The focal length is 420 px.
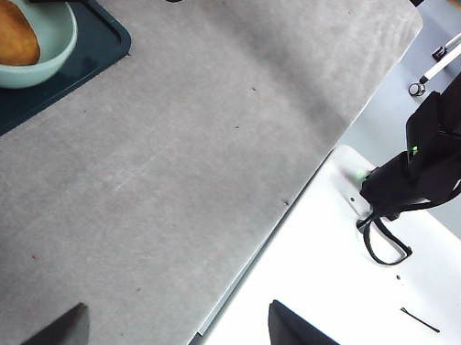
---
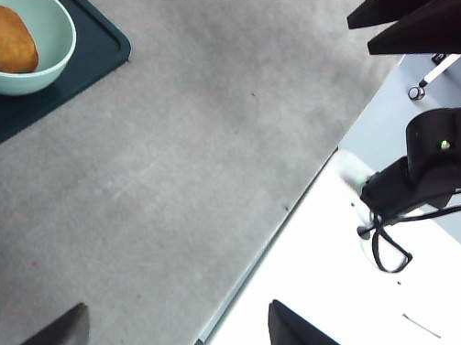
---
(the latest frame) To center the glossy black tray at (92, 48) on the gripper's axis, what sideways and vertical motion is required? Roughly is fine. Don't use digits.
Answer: ten centimetres to the left and eight centimetres up
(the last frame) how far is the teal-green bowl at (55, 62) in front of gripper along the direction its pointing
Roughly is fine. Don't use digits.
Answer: thirty-three centimetres
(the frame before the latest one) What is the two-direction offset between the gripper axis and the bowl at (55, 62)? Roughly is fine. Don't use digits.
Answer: eleven centimetres to the left and seven centimetres up
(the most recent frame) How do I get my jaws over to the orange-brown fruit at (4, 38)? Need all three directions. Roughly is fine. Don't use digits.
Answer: sixteen centimetres to the left, nine centimetres up and thirty centimetres forward
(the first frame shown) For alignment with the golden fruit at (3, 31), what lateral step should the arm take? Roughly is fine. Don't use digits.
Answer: sixteen centimetres to the left
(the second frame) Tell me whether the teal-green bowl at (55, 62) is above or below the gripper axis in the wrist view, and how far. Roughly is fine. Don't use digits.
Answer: seven centimetres up
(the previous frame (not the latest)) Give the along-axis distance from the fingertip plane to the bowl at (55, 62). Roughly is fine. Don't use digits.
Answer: twenty-eight centimetres
